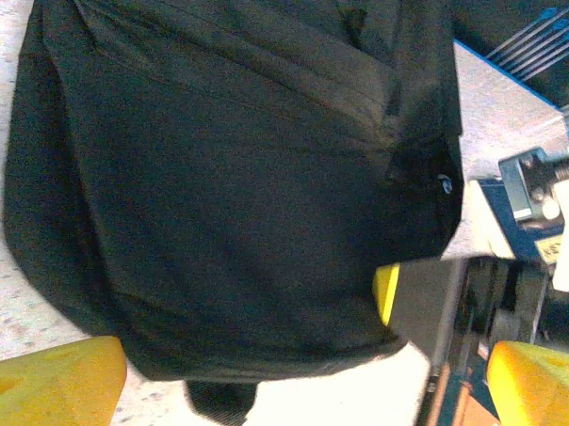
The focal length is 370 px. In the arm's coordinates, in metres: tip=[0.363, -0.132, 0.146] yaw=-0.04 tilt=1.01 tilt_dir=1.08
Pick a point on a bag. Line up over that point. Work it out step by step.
Bag: at (221, 162)
Spot straight below the gripper: (171, 366)
Error right in the image ≈ 0.015 m
Error up in the image ≈ 0.129 m
Image right, in the arm's axes = (cos(yaw), sin(yaw)) = (cos(-0.04), sin(-0.04)) = (0.999, -0.040)
Image up, in the arm's axes = (-sin(yaw), cos(yaw)) = (0.040, 0.999)
Move = error right × image right + error up × image up = 0.015 × (0.999, -0.040) + 0.129 × (0.040, 0.999) = (0.020, 0.128) m
Goal = tip + move = (0.363, -0.132) + (0.020, 0.128) = (0.383, -0.004) m
Length of the move = √(0.020² + 0.128²) = 0.130 m
Lined up already (within 0.02 m)? 0.130 ≥ 0.02, so no
